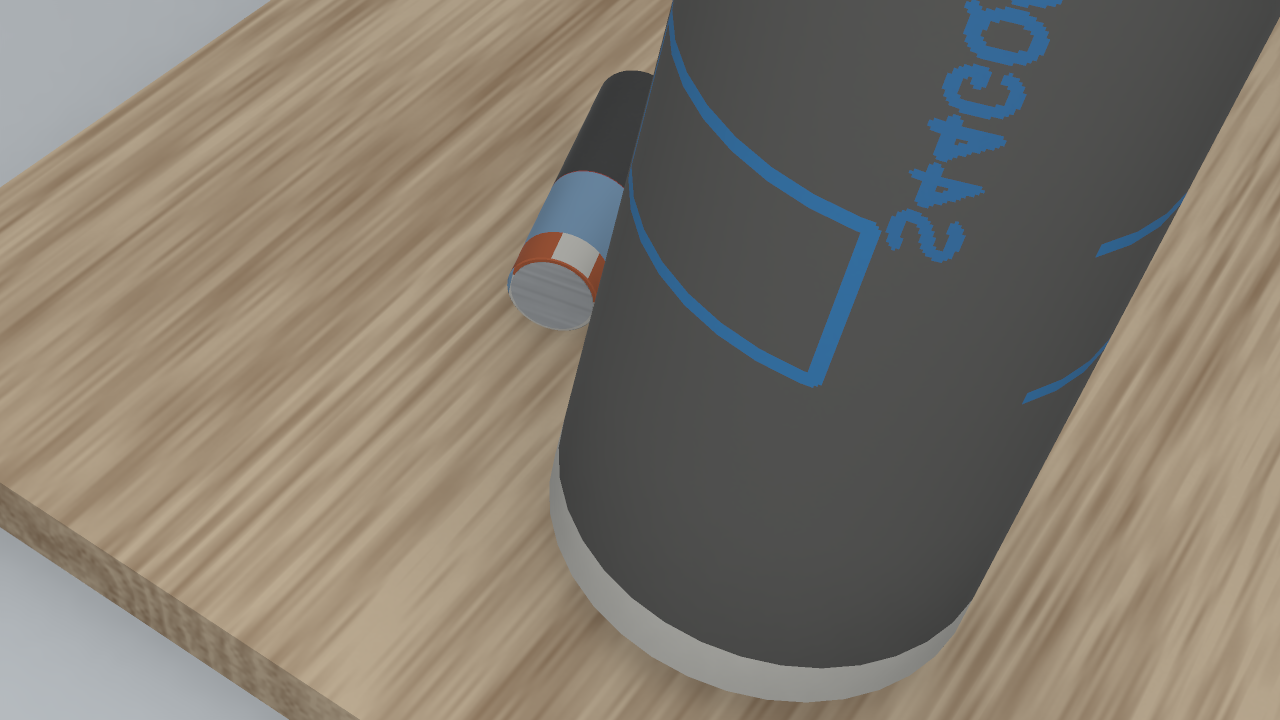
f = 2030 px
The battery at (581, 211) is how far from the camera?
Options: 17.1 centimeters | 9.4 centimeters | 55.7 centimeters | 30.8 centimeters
30.8 centimeters
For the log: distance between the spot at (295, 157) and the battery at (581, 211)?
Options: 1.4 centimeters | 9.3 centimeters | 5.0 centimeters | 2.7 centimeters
5.0 centimeters
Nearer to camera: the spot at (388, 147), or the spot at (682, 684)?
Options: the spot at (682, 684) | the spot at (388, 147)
the spot at (682, 684)
